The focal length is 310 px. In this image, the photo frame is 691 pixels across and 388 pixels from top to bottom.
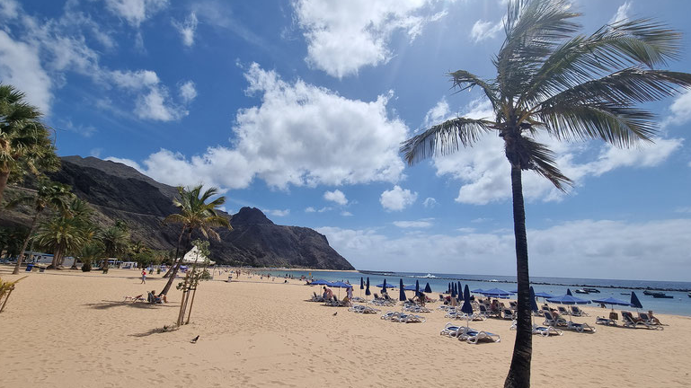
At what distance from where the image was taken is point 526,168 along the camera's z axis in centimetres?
582

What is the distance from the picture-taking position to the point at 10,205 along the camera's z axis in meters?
23.5

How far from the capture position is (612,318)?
17.3 metres

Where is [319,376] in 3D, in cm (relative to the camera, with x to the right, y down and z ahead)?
(-56, 392, 662)

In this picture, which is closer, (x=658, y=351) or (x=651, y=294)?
(x=658, y=351)

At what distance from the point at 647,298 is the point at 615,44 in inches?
2866

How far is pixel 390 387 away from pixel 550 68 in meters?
6.48

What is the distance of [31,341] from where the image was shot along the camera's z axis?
7482 millimetres

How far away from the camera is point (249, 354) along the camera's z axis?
786 centimetres

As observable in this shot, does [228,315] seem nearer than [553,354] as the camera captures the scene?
No

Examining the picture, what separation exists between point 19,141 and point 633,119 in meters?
14.7

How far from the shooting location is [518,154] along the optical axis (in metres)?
5.63

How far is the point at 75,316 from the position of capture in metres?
10.5

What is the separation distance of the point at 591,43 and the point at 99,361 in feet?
35.4

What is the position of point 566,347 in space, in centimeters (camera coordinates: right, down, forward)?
(780, 542, 1097)

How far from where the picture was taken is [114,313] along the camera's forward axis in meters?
11.6

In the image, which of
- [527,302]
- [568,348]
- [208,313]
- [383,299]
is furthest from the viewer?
[383,299]

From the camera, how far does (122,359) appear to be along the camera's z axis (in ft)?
22.1

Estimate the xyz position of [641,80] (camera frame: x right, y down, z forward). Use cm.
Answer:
(419, -161, 443)

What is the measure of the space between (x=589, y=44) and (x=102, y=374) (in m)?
10.2

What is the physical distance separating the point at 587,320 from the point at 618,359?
1219cm

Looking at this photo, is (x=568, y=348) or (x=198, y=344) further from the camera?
(x=568, y=348)

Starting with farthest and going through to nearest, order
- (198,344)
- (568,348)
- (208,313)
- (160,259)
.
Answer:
(160,259)
(208,313)
(568,348)
(198,344)
